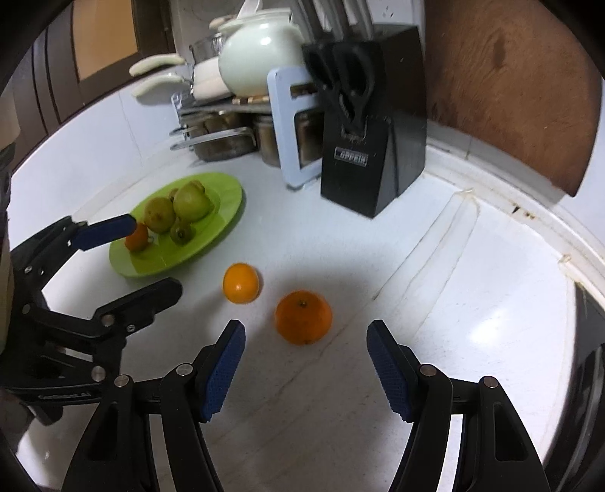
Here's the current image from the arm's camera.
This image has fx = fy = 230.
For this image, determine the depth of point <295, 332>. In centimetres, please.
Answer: The depth is 15.7 cm.
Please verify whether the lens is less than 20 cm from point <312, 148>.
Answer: No.
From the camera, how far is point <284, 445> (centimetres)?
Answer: Approximately 12.4 cm.
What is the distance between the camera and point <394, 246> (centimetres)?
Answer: 23.5 cm.
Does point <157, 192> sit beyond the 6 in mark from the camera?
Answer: Yes.
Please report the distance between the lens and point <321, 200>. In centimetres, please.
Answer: Roughly 29.8 cm.
